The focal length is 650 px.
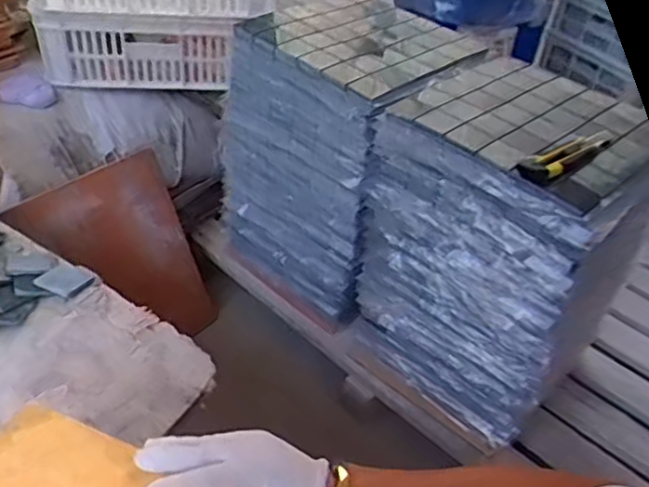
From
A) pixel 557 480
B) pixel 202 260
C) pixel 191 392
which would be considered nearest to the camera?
pixel 557 480

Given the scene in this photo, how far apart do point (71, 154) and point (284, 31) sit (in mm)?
495

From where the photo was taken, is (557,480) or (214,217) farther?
(214,217)

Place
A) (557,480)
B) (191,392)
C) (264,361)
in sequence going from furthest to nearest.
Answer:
1. (264,361)
2. (191,392)
3. (557,480)

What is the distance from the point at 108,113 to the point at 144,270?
0.32 m

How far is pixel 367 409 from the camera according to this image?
1.22 metres

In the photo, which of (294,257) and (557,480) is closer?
(557,480)

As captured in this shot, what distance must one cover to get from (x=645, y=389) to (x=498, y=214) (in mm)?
560

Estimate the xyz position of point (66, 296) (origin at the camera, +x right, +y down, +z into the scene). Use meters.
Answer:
(-0.299, 0.062, 0.752)

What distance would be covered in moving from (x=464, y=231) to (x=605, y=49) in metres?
1.24

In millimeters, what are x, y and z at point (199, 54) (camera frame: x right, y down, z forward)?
(-259, -391, 1342)

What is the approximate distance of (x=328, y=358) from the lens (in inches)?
52.68

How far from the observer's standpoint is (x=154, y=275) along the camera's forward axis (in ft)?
4.26

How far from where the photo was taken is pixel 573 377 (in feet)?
3.91

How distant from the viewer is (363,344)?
1273 millimetres

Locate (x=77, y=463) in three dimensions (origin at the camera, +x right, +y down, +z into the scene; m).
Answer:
(-0.178, 0.158, 0.468)

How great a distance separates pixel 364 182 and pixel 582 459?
606 millimetres

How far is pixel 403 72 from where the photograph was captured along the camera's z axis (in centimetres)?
124.6

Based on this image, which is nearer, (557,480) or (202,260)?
(557,480)

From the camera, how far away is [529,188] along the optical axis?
82.5 cm

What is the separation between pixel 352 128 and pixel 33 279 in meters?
0.56

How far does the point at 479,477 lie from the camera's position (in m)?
0.50

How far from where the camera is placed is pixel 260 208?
4.507ft
